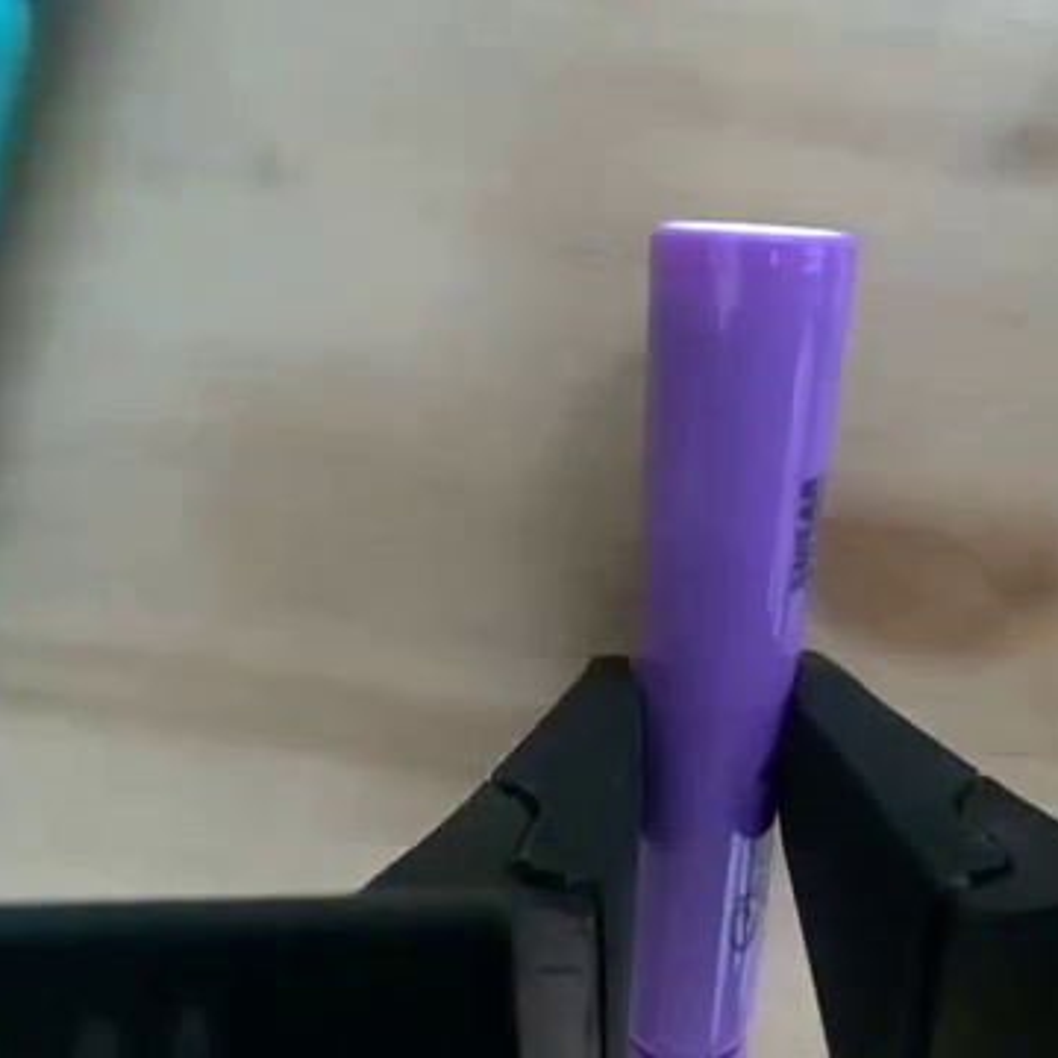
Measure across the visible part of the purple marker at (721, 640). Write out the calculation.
Actual size: about 1.5 cm
Endpoints: (639, 638), (800, 643)
Size in the image = sqrt((800 - 639)^2 + (643 - 638)^2) = 161 px
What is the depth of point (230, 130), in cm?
9.8
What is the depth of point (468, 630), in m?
0.12
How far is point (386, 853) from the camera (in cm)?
12.5
